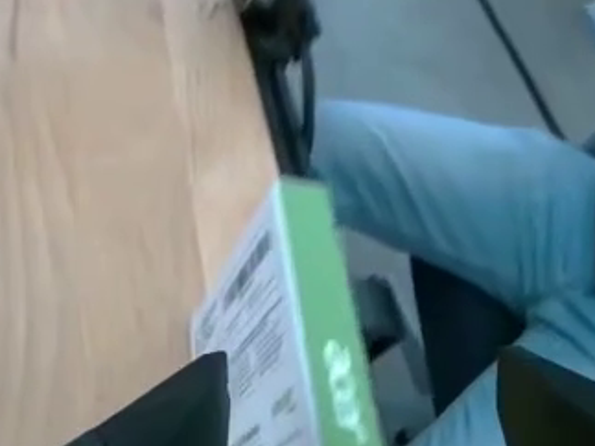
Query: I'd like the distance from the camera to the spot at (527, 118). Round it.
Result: Approximately 233 centimetres.
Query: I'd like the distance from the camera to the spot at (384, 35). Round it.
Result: Approximately 223 centimetres.
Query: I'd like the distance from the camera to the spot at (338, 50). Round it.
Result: Approximately 205 centimetres.
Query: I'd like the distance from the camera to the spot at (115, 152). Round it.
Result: Approximately 25 centimetres.
